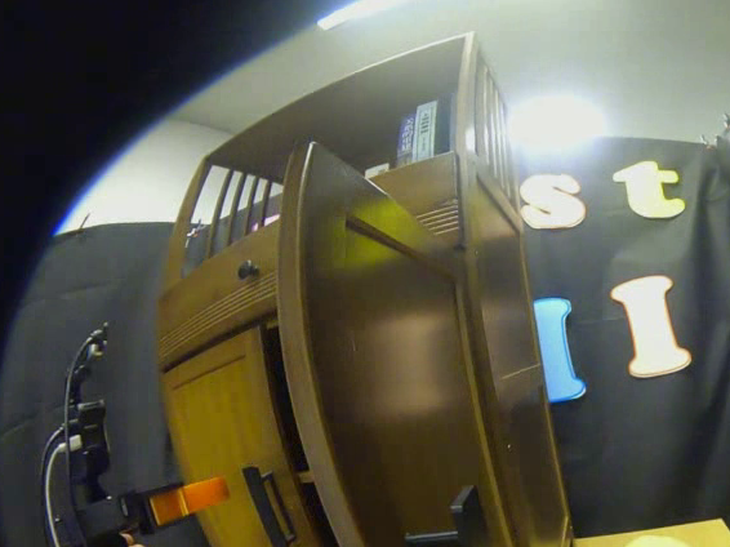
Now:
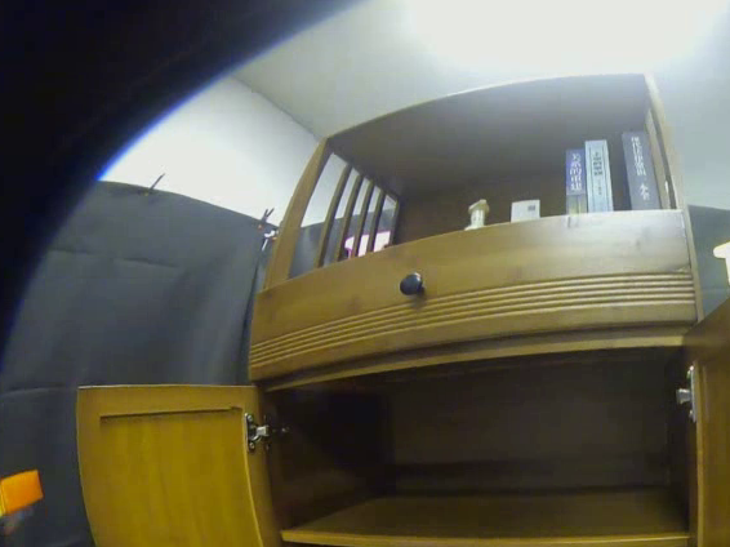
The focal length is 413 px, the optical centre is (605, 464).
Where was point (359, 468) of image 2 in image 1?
hidden
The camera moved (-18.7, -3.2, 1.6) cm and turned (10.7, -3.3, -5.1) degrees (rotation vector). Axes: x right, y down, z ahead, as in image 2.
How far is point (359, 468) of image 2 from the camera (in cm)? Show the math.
In image 1: hidden, so can't triangulate
Estimated depth ≈ 61.4 cm
